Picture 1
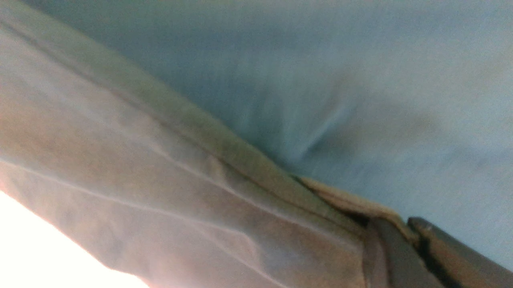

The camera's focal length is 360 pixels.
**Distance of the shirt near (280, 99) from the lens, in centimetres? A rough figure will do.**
14 cm

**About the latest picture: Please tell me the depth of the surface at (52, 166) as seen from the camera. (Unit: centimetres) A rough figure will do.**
15 cm

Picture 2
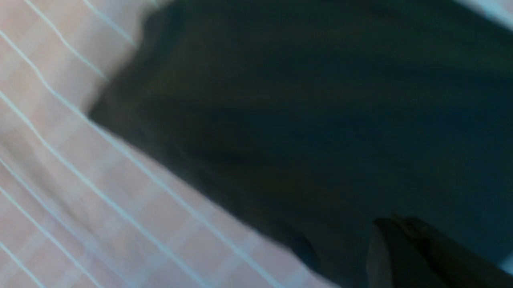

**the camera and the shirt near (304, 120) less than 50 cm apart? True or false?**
true

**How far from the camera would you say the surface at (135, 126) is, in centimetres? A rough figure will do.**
31 cm

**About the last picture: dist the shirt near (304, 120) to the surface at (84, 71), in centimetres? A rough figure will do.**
21 cm

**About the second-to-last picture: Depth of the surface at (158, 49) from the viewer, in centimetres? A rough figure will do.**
14 cm

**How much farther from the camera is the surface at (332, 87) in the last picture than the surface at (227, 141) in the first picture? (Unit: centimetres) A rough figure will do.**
14 cm

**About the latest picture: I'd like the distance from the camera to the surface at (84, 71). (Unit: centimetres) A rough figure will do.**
33 cm

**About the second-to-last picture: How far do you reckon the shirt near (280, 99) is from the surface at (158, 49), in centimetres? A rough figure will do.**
5 cm

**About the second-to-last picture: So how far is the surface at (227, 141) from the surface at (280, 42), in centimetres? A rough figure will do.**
4 cm

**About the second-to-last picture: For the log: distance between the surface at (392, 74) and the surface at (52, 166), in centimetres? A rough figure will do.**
14 cm

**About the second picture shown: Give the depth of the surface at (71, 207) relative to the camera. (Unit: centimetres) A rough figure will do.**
33 cm

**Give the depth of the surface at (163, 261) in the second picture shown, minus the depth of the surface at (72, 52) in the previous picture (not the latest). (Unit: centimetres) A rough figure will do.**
17 cm

